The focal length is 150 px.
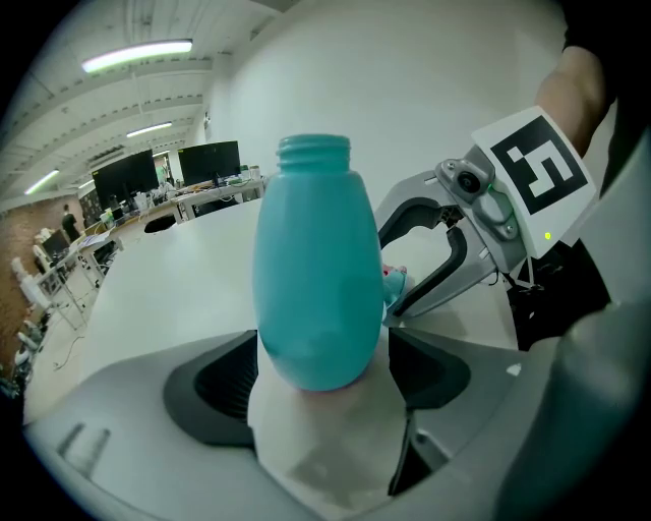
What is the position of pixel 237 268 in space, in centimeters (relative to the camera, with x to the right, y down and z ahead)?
(-13.8, 1.7, 22.2)

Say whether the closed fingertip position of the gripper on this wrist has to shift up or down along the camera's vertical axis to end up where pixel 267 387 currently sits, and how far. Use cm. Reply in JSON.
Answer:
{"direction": "down", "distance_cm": 4.7}

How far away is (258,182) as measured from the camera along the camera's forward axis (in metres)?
1.443

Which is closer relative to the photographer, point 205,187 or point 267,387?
point 267,387

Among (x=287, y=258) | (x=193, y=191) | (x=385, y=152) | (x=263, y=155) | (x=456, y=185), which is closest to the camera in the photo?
(x=287, y=258)

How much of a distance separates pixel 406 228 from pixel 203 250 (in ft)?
1.178

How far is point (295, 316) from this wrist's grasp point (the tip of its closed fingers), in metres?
0.064

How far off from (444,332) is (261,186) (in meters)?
1.788

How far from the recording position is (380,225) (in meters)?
0.138

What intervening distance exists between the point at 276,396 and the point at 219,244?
11.94 inches

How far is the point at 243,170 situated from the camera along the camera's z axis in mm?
1372

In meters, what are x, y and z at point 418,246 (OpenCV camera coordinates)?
(0.177, -0.020, 0.264)

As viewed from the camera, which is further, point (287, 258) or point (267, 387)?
point (267, 387)

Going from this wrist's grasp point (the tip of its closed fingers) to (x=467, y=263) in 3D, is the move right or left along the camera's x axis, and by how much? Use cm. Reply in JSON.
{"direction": "right", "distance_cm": 9.9}

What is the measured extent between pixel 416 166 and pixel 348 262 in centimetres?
100.2

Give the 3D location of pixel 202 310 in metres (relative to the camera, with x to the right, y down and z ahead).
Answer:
(-0.148, 0.065, 0.151)

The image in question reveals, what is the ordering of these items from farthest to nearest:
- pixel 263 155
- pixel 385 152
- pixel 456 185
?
1. pixel 263 155
2. pixel 385 152
3. pixel 456 185

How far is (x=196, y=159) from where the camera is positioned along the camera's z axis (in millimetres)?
1018

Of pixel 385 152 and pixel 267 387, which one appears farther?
pixel 385 152

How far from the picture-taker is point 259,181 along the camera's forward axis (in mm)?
1448

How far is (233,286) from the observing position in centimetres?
18.8

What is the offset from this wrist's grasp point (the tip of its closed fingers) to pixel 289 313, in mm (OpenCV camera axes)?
(-22, -31, -53)

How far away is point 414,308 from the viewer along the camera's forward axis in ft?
0.371

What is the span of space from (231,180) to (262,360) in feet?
5.681

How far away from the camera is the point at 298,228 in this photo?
0.053 m

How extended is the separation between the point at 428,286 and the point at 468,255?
39mm

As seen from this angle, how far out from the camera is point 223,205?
5.034 ft
